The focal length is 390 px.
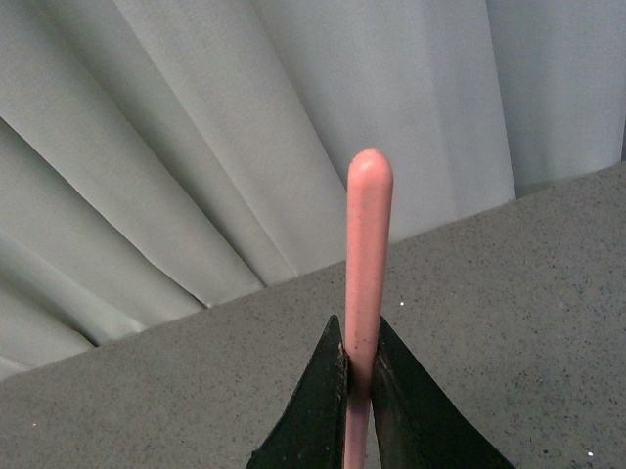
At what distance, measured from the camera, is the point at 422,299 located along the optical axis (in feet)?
1.259

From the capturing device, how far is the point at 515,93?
1.240 feet

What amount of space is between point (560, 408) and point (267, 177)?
0.973 feet

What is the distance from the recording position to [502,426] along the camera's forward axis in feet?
0.927

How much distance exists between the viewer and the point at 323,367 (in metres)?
0.077

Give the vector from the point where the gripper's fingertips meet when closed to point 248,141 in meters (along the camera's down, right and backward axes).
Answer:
(-0.107, -0.063, -0.233)

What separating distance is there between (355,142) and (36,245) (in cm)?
34.8

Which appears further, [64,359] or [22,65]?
[64,359]

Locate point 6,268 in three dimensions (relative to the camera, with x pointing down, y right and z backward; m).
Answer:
(0.036, -0.373, -0.468)

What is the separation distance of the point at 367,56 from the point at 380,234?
0.945ft

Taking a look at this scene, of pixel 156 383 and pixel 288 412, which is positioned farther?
pixel 156 383

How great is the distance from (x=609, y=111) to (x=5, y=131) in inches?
21.17

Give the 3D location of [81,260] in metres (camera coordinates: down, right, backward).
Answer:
(0.023, -0.254, -0.424)

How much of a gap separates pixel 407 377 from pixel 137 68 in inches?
13.13

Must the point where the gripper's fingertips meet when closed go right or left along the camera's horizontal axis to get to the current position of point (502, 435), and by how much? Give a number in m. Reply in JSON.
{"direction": "right", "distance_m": 0.129}

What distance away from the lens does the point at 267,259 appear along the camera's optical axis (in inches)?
18.43

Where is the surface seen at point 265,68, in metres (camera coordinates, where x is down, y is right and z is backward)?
(-0.133, -0.037, -0.303)

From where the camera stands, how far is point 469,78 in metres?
0.325

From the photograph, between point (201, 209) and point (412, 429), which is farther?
point (201, 209)

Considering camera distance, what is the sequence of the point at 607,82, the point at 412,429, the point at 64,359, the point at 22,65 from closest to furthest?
1. the point at 412,429
2. the point at 22,65
3. the point at 607,82
4. the point at 64,359

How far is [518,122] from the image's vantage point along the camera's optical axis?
39.8 cm

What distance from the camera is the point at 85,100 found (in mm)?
309

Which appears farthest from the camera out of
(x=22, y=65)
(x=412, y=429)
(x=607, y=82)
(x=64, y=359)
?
(x=64, y=359)

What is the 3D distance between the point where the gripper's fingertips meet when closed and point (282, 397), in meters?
0.306

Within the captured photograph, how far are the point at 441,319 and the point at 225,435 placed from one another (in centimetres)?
23.3

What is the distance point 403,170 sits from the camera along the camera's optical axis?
393 millimetres

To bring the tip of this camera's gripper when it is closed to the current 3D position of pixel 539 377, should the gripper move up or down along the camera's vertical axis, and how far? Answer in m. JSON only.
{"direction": "down", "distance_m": 0.084}
